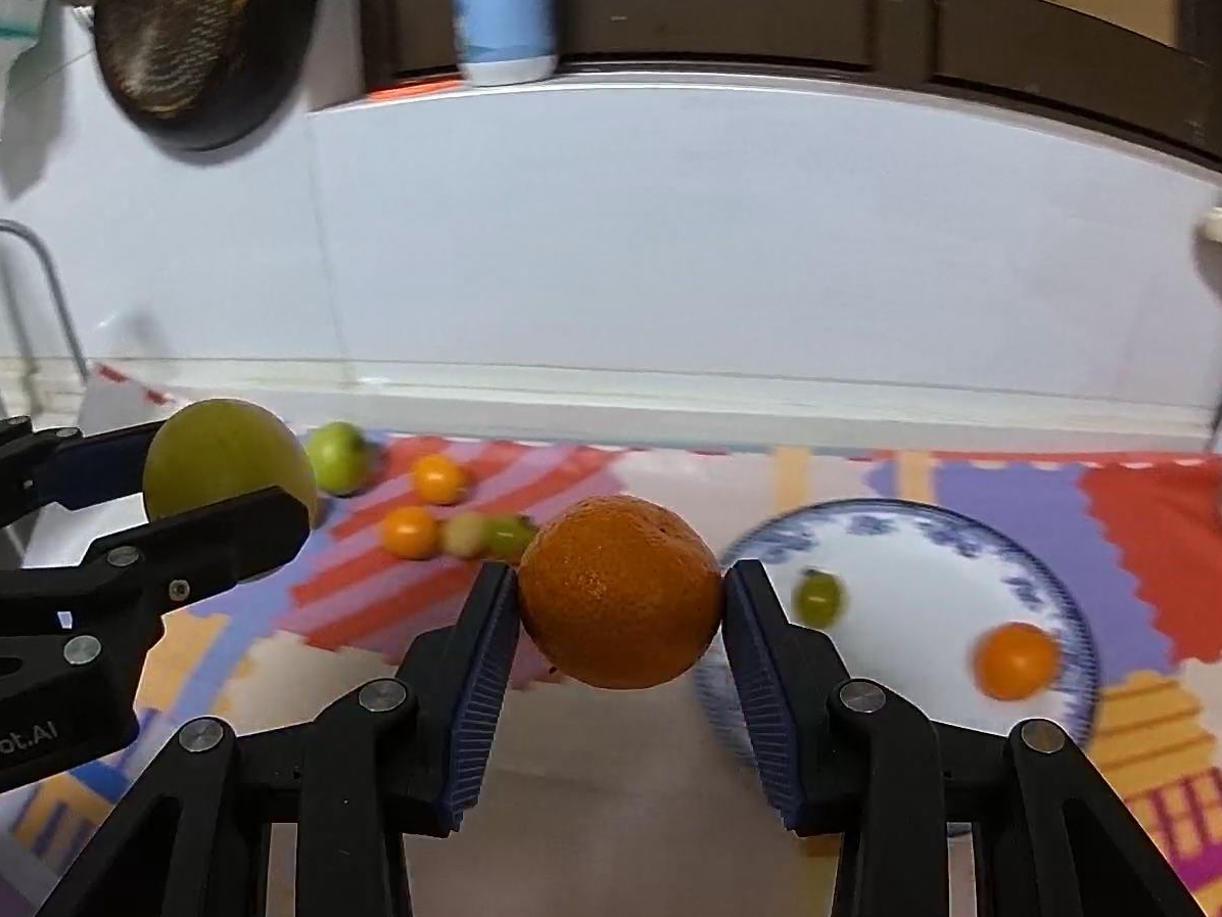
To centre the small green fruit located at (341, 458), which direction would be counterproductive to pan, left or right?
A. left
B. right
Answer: B
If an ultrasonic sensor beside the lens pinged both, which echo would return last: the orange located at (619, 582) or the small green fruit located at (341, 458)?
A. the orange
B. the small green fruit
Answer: B
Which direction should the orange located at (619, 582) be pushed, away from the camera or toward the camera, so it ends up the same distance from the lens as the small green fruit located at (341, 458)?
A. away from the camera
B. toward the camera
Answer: A
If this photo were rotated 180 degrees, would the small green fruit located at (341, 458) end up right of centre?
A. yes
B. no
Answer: A
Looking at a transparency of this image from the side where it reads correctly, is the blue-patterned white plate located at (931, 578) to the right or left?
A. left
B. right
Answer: B
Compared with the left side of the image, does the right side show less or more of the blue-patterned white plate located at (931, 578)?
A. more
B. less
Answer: A
